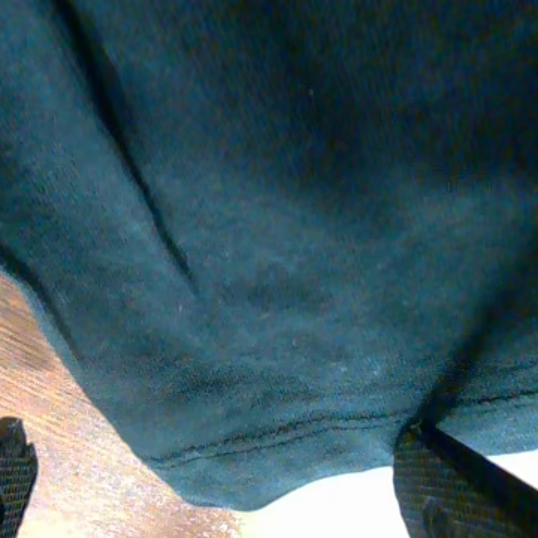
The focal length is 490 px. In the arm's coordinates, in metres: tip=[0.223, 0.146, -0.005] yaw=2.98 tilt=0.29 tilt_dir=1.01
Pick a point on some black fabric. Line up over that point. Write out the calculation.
Black fabric: at (329, 208)
Where the gripper would land: (216, 419)
Gap right in the image: about 0.015 m
Gap up in the image: about 0.053 m
Image right, in the arm's axes = (cos(yaw), sin(yaw)) = (cos(2.98), sin(2.98)) = (-0.987, 0.161)
Image up, in the arm's axes = (-sin(yaw), cos(yaw)) = (-0.161, -0.987)
Move = gap right * image right + gap up * image up = 0.015 * (-0.987, 0.161) + 0.053 * (-0.161, -0.987) = (-0.023, -0.050) m
New position = tip + move = (0.223, 0.146) + (-0.023, -0.050) = (0.200, 0.096) m
Distance to move = sqrt((-0.023)^2 + (-0.050)^2) = 0.055 m
Lined up already (within 0.02 m)? 0.055 >= 0.02, so no
